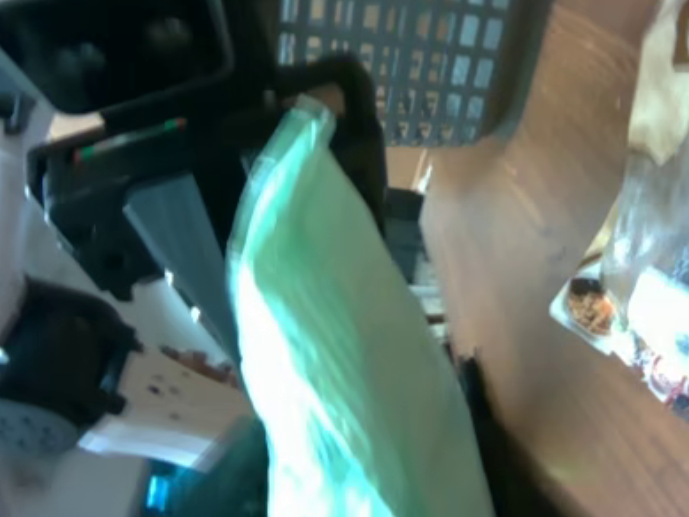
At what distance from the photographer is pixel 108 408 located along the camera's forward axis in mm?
381

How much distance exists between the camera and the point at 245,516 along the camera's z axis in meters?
0.078

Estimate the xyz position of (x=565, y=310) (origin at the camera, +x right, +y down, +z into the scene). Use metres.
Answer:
(0.136, 0.032, 0.345)

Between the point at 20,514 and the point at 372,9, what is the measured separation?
349.2 cm

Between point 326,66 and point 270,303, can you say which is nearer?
point 270,303

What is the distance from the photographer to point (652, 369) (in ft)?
0.901

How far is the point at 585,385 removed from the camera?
0.387 meters

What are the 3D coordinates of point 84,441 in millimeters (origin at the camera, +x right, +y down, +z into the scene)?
(-166, 117, 384)

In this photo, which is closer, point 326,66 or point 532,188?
point 326,66

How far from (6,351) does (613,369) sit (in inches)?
14.67

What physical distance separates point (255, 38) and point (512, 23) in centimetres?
42.8

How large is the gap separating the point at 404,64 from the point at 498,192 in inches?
6.84

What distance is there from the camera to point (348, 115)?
0.173m

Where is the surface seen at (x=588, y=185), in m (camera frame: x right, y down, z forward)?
(0.180, -0.054, 0.408)

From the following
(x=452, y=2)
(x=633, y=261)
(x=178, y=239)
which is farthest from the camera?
(x=452, y=2)

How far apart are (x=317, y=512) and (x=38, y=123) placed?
230 millimetres

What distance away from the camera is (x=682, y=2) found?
0.279 m

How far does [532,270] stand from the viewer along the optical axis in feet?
1.608

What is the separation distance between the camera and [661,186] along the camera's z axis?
0.889ft

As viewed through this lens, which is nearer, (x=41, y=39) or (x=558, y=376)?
(x=41, y=39)

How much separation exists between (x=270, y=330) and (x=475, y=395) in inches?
22.01

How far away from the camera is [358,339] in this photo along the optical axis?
80 millimetres

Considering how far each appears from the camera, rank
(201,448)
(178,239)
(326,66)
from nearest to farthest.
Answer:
(178,239) < (326,66) < (201,448)
